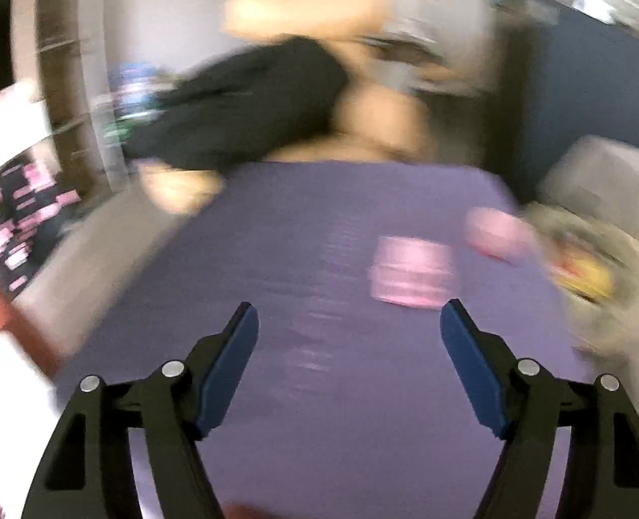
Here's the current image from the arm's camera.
Relative to the camera, is the surface at (x=428, y=462) nearer than the surface at (x=378, y=30)? Return a boolean.
True
For this image, determine the depth of the surface at (x=423, y=88). Round it.
About 199 centimetres
What's the distance to the surface at (x=185, y=289) from the camera position? Round it.
About 36 centimetres
Tell me how far into the scene the surface at (x=371, y=443) sits, measured from the camera. Round it.
About 20 centimetres
how far between the surface at (x=423, y=88) and the surface at (x=361, y=311)
Round it.
About 226 centimetres
